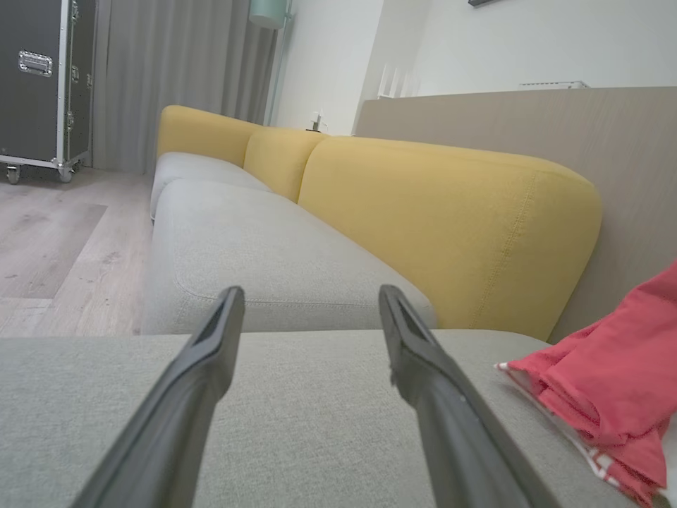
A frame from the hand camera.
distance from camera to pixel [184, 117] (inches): 95
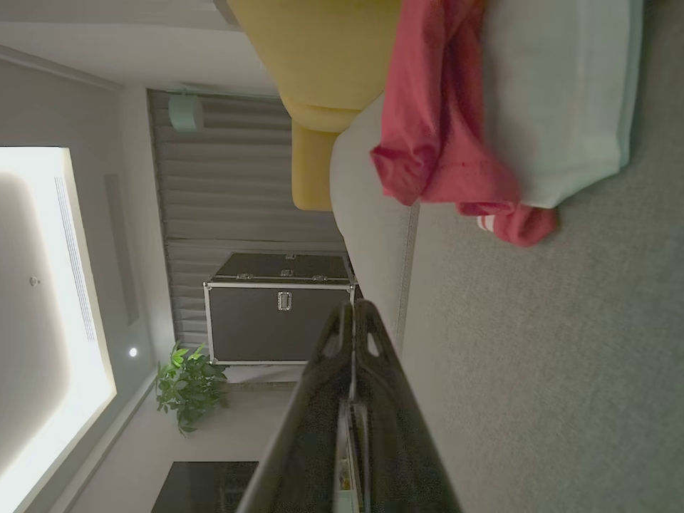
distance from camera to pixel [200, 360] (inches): 132
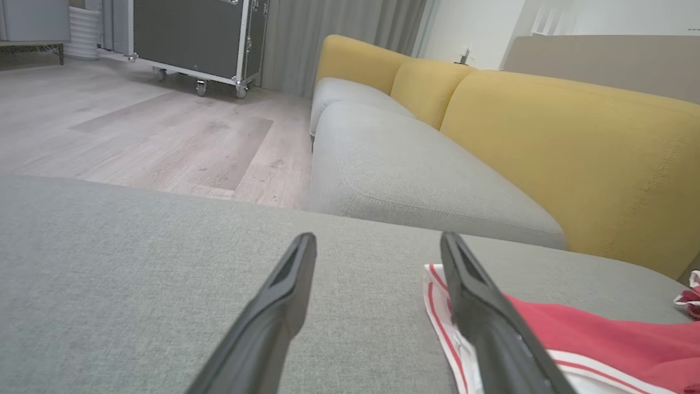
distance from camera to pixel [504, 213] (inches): 26
